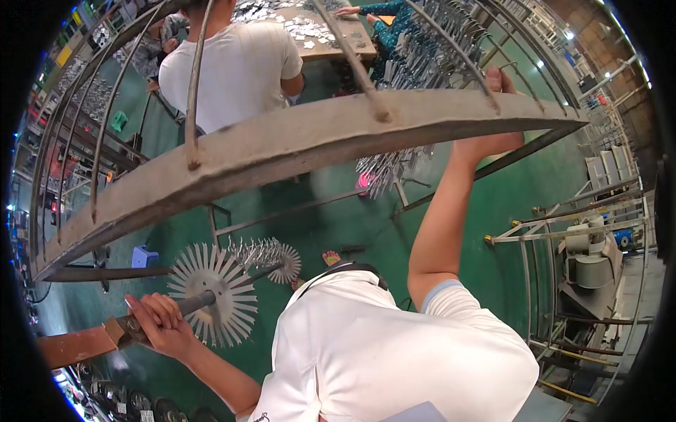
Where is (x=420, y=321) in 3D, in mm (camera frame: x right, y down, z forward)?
(89, 128, 209)

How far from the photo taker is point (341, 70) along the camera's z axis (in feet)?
4.193

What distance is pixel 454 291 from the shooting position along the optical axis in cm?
26.7

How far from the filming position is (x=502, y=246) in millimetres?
1624

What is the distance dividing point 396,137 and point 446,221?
9.09 inches

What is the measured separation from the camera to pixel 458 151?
250 mm

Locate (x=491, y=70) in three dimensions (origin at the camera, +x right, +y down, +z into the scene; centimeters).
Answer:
(17.4, -16.2, 16.7)

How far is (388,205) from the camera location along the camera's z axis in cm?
162.4

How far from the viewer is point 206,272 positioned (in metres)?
0.343

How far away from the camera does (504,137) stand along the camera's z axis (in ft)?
0.635

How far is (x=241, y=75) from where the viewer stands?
1.479 feet

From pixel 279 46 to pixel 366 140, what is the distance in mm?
571

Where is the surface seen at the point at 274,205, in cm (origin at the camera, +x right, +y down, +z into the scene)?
(-49.3, -2.8, 154.3)

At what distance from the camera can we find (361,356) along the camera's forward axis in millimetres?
188
